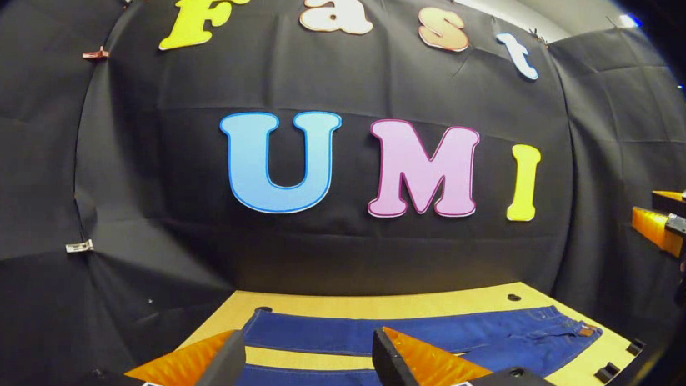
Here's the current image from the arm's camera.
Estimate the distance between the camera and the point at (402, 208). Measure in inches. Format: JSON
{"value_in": 32.1}
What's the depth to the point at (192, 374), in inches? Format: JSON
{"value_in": 3.1}
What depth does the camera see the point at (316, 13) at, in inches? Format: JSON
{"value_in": 30.9}
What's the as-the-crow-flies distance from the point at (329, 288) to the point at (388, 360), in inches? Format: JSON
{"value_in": 31.2}
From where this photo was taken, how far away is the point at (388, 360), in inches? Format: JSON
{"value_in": 4.4}
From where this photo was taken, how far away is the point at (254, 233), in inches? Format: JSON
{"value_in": 30.6}
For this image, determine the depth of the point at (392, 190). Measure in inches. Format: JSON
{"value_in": 31.9}
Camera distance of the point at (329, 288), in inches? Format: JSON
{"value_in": 33.6}
